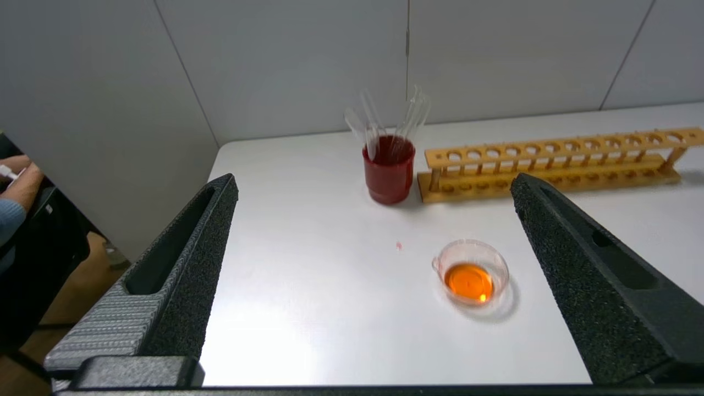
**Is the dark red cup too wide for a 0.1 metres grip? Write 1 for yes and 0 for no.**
0

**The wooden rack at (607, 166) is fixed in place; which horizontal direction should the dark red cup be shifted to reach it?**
Right

